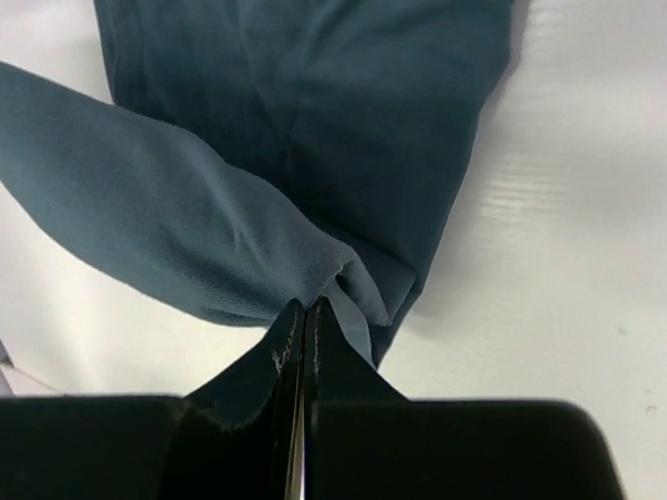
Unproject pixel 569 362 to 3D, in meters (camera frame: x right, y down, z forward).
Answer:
(0.122, 0.058, 0.257)

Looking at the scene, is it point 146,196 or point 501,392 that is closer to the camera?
point 146,196

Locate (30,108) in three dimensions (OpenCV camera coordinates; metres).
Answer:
(-0.127, -0.059, 0.203)

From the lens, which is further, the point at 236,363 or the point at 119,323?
the point at 119,323

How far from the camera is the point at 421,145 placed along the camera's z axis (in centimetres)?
23.6

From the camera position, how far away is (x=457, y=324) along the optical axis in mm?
284

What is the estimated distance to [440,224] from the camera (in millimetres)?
251

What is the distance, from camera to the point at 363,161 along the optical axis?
9.89 inches

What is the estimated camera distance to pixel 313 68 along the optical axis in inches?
9.68

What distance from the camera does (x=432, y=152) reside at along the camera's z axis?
0.773 ft

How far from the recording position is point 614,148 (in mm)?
204

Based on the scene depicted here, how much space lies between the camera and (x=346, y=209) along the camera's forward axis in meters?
0.263

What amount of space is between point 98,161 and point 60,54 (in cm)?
24.2

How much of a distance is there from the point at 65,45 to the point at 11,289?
400mm

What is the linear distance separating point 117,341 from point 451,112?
448 mm

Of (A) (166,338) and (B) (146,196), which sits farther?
(A) (166,338)

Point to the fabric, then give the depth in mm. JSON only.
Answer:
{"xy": [338, 89], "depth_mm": 243}

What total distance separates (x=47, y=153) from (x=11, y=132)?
0.024 m
